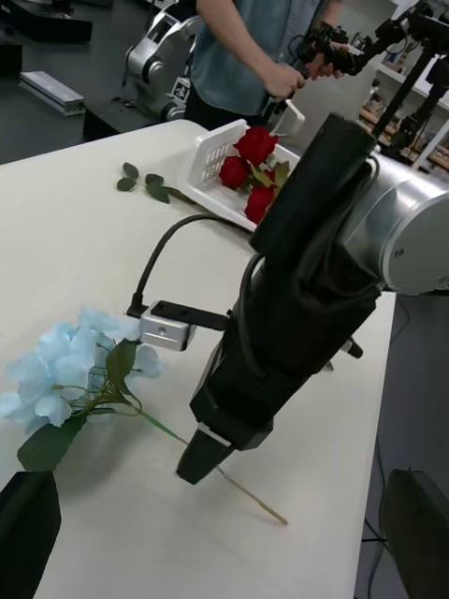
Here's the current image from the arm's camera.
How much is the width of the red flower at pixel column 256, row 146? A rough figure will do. Something like 7 cm.
